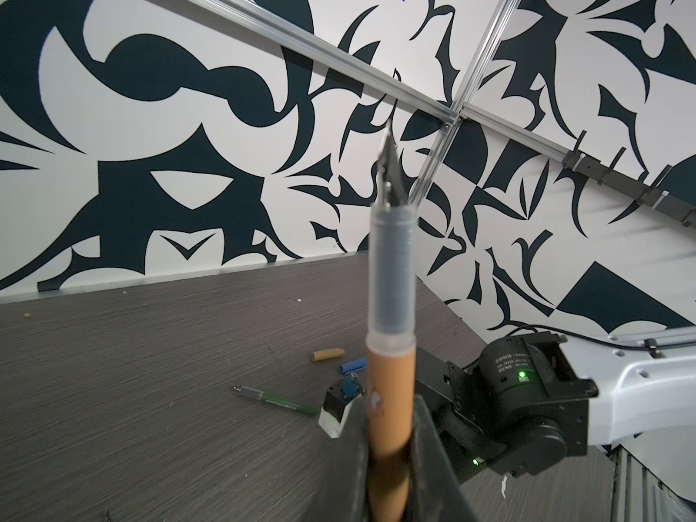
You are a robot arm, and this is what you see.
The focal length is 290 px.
Let me check the distance from the spot at pixel (351,476) to the spot at pixel (618,107). Answer in m. Use a full sentence.

The segment joining the spot at pixel (351,476) and the spot at pixel (618,107) has a length of 0.791 metres.

Let me check the distance from the spot at pixel (389,424) to the spot at pixel (298,88). Answer in m. Use a full sentence.

The segment joining the spot at pixel (389,424) and the spot at pixel (298,88) has a length of 0.558 metres.

Let me check the distance from the spot at pixel (105,413) to the spot at pixel (468,423). Answer in m. Use a full sentence.

The segment joining the spot at pixel (105,413) and the spot at pixel (468,423) has a length of 0.392 metres.

